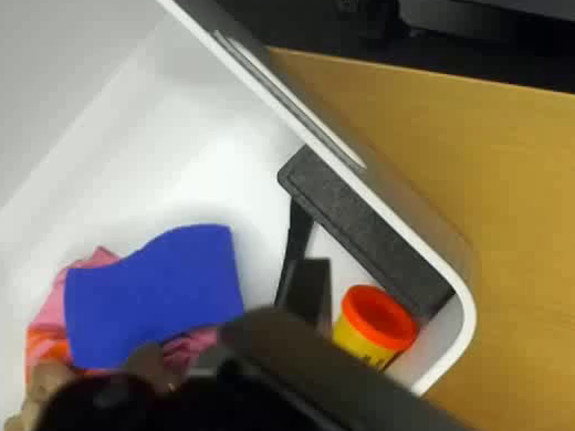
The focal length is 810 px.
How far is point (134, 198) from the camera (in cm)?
55.9
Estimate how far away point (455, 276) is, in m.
0.36
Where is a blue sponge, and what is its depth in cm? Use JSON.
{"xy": [140, 300], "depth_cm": 52.1}
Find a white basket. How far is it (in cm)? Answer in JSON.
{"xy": [91, 123], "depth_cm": 55.9}
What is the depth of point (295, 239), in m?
0.54
